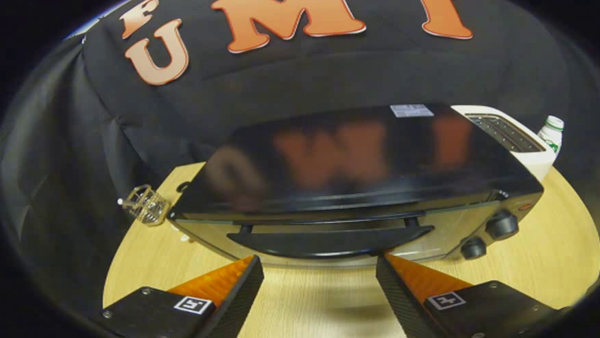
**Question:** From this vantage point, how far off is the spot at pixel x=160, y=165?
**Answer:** about 1.032 m

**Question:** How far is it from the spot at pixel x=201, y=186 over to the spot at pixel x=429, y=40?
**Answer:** about 0.748 m

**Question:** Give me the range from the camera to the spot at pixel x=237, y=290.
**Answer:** about 0.099 m

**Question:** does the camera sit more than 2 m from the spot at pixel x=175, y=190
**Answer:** no

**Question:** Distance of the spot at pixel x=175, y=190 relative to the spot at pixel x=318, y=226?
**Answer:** about 0.712 m

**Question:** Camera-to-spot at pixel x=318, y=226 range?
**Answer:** about 0.183 m

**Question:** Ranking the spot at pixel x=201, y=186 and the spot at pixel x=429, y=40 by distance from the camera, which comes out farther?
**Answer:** the spot at pixel x=429, y=40

